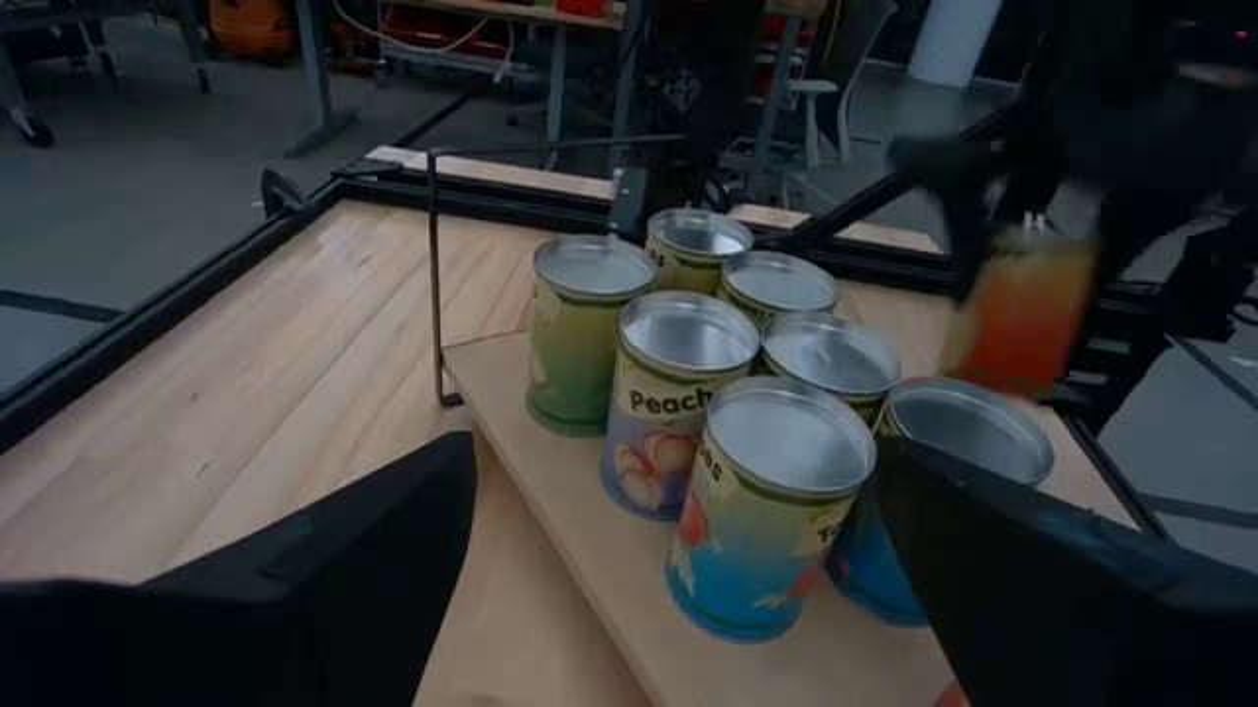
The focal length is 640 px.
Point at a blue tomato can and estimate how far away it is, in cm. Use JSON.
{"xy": [783, 460], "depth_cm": 24.4}
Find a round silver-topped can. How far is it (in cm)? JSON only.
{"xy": [822, 352], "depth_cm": 30.8}
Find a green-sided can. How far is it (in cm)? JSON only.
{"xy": [696, 236], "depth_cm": 40.1}
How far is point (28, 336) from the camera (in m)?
1.798
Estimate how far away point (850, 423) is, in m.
0.265
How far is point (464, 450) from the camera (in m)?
0.100
